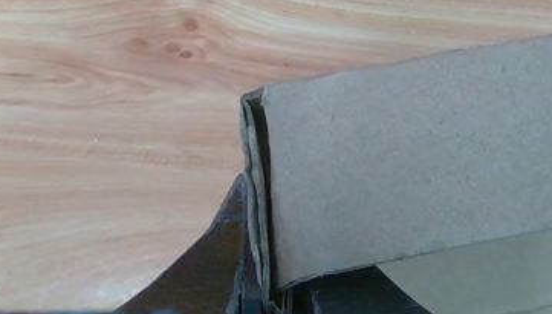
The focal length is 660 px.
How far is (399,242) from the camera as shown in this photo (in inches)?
3.44

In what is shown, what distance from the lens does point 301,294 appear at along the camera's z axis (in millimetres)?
88

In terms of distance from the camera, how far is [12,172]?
0.730 feet

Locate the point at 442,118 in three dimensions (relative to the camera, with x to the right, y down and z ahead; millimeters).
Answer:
(23, -5, 89)

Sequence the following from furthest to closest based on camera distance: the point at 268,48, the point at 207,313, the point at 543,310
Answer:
the point at 268,48
the point at 543,310
the point at 207,313

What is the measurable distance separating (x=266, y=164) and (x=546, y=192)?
1.47 inches

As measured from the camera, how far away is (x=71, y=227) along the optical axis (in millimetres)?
219

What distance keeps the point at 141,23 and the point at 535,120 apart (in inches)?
6.80

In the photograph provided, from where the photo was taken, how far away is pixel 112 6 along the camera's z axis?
23.5 cm

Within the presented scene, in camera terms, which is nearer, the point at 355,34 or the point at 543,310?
the point at 543,310

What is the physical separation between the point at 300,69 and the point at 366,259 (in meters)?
0.150

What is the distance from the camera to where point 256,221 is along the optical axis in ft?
0.292

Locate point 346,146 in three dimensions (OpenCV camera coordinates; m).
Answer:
(0.009, -0.002, 0.089)

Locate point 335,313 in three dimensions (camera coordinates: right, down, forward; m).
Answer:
(0.007, 0.018, 0.079)

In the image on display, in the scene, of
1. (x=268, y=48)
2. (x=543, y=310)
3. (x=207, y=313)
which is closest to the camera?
(x=207, y=313)

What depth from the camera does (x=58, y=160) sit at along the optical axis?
0.224m

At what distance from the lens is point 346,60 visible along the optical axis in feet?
0.761

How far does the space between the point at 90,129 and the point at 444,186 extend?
163 millimetres

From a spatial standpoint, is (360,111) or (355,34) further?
(355,34)

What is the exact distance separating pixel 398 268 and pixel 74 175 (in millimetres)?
111

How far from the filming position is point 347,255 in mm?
88
